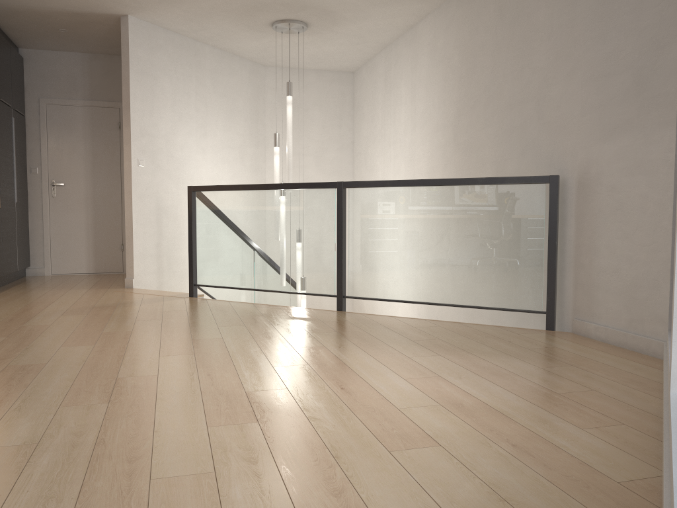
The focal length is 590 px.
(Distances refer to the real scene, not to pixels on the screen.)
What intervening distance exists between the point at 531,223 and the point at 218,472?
281cm

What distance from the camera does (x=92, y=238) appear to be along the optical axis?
7277mm

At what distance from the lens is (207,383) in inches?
102

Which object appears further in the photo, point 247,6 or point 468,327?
point 247,6

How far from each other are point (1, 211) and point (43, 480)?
5109 millimetres

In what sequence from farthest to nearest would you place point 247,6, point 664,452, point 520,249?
point 247,6 → point 520,249 → point 664,452

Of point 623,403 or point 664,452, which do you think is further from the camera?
point 623,403

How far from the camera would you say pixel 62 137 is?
7107 mm

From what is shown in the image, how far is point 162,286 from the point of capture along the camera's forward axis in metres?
6.27

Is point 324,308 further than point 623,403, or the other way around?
point 324,308

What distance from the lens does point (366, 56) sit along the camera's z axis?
285 inches

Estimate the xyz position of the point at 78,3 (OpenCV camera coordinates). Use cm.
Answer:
(-242, -233, 545)

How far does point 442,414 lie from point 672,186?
179cm

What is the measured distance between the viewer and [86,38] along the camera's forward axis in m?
6.51

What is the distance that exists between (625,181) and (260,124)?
17.3 ft

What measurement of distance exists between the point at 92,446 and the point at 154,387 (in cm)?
65

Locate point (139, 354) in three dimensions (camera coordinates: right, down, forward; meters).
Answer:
(-1.06, 0.54, 3.13)

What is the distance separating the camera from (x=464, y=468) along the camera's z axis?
173 cm

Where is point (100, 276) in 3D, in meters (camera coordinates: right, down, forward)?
(-2.89, 0.27, 7.10)

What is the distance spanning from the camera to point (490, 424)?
210 cm

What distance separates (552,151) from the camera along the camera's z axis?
391cm

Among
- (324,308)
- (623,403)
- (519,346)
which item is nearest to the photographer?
(623,403)

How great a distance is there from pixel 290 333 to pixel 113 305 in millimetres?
1895
